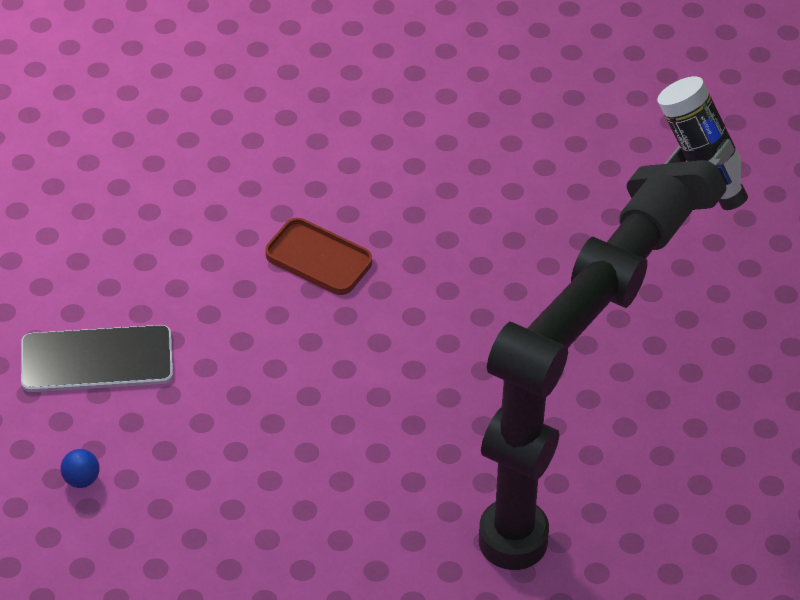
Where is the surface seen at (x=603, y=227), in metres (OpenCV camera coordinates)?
(0.226, -0.080, 3.055)

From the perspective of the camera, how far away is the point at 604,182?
122.00 inches

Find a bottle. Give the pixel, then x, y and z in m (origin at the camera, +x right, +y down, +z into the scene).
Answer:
[701, 131], at (0.307, -0.172, 2.806)

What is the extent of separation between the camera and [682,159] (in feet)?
9.354

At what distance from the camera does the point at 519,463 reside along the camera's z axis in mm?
2628

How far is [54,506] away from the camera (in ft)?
9.200

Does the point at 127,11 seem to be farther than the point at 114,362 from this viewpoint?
Yes

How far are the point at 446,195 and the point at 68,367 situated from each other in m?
0.477

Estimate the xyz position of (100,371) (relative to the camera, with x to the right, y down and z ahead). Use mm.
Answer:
(-316, 76, 2907)

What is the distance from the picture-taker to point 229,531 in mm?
2786

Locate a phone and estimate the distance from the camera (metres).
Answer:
(96,358), 2.918 metres

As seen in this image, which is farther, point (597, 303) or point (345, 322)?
point (345, 322)

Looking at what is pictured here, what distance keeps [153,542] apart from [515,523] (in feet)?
1.208

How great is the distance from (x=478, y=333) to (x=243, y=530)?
356mm

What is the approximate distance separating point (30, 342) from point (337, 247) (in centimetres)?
35.4

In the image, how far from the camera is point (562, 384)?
2912mm

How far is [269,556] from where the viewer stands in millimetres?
2767

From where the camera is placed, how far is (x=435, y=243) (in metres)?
3.038

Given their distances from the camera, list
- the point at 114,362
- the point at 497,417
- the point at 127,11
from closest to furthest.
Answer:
the point at 497,417
the point at 114,362
the point at 127,11
